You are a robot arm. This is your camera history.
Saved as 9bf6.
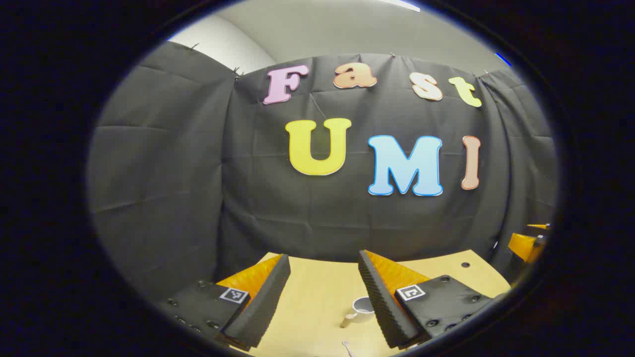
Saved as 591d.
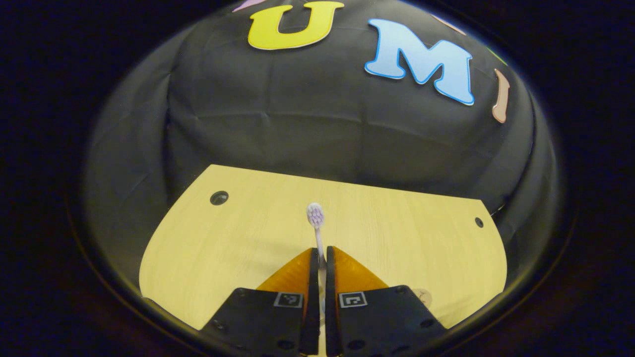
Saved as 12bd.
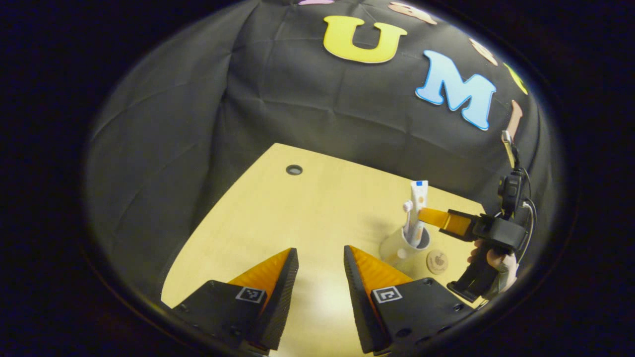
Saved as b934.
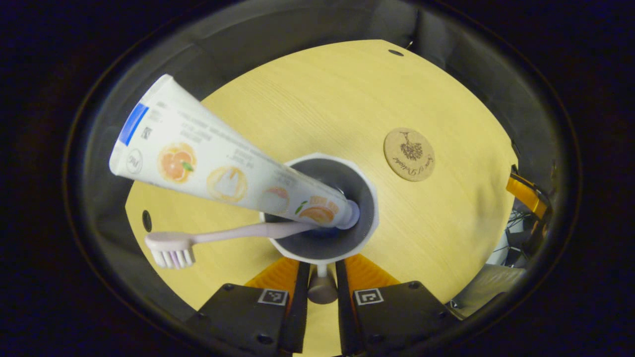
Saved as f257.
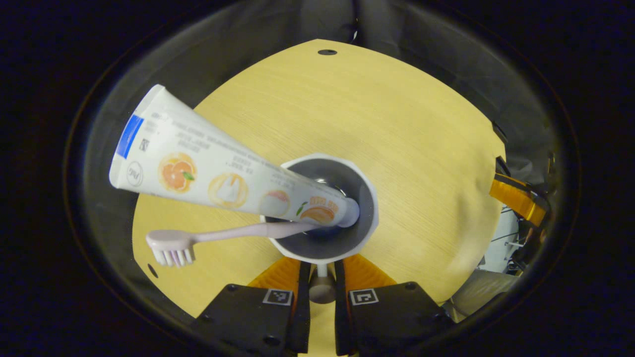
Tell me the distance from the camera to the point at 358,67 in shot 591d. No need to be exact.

It's roughly 13 inches from the lens.

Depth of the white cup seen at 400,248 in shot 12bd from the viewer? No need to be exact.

Around 11 inches.

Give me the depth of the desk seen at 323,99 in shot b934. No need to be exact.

9 inches or so.

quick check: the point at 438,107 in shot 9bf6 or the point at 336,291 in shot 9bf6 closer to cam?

The point at 336,291 in shot 9bf6 is in front.

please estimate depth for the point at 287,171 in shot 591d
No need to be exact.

The depth is 23 inches.

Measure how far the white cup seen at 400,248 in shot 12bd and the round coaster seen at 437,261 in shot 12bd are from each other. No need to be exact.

About 8 inches, straight-line.

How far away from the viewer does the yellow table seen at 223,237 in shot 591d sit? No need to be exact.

The yellow table seen at 223,237 in shot 591d sits about 12 inches away.

